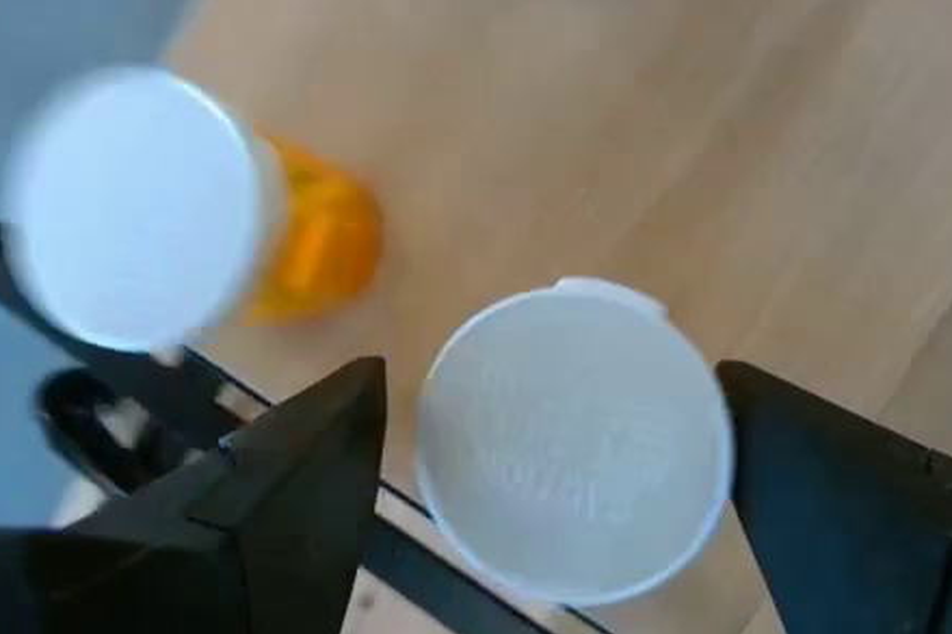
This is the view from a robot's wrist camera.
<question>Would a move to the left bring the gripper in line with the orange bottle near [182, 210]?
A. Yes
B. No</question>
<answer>A. Yes</answer>
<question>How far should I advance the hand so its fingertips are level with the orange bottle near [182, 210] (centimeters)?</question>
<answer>0.9cm</answer>
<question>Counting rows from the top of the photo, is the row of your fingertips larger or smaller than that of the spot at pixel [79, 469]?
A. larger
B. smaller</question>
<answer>B. smaller</answer>
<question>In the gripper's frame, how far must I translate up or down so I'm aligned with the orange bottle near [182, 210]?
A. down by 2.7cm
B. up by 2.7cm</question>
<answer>B. up by 2.7cm</answer>
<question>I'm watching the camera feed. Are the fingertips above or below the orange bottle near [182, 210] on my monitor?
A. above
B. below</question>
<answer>B. below</answer>
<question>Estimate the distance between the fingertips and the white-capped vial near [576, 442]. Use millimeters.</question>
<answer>18mm</answer>
